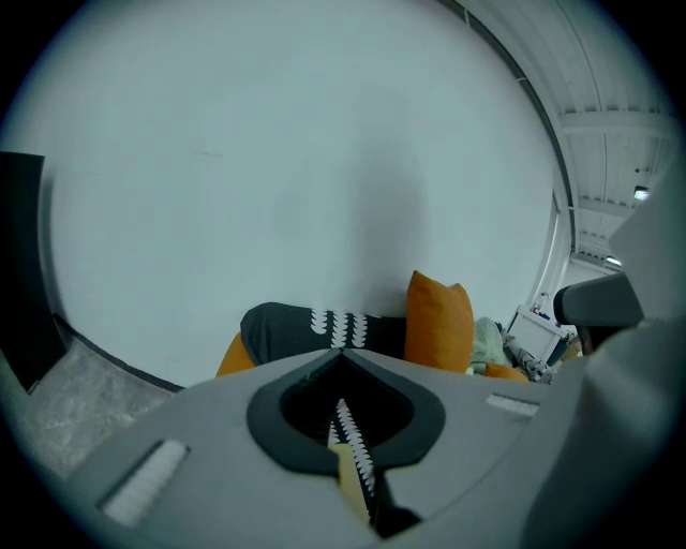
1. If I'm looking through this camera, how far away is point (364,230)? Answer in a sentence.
Point (364,230) is at a depth of 44.4 cm.
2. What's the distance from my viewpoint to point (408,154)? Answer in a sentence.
The camera's distance to point (408,154) comes out to 40.9 cm.
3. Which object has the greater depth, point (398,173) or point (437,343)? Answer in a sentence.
Of point (398,173) and point (437,343), the camera is farther from point (398,173).
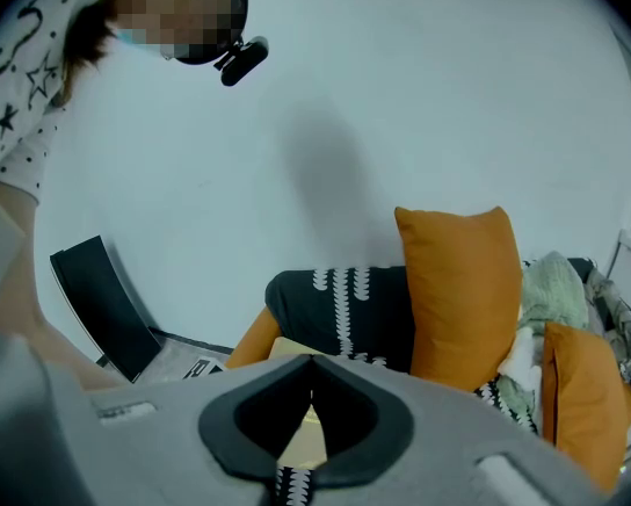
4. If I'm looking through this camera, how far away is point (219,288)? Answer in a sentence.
Point (219,288) is at a depth of 72.3 cm.
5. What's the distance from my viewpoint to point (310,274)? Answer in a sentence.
The camera's distance to point (310,274) comes out to 56.6 cm.
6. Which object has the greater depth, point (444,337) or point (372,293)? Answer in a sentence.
Of point (444,337) and point (372,293), the camera is farther from point (372,293).
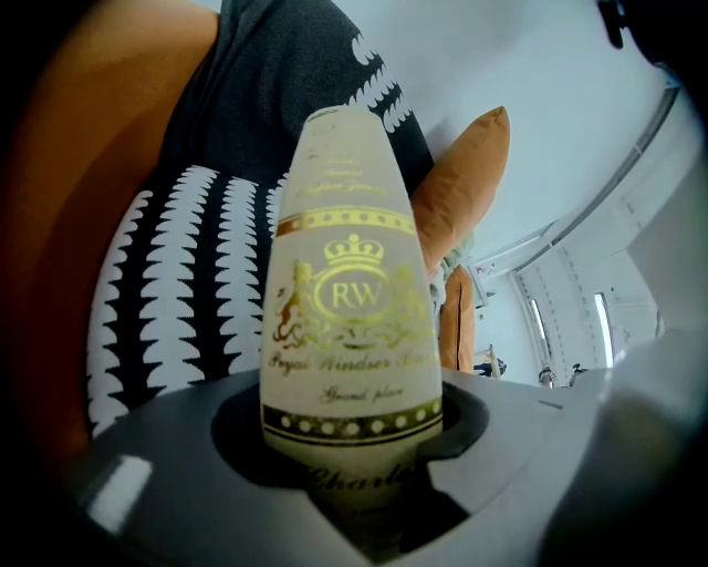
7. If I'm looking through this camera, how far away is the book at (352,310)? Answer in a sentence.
The book at (352,310) is at a depth of 6.2 cm.
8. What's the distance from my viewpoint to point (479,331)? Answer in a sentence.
The camera's distance to point (479,331) comes out to 471.6 cm.
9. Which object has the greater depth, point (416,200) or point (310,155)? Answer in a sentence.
Of point (416,200) and point (310,155), the camera is farther from point (416,200).
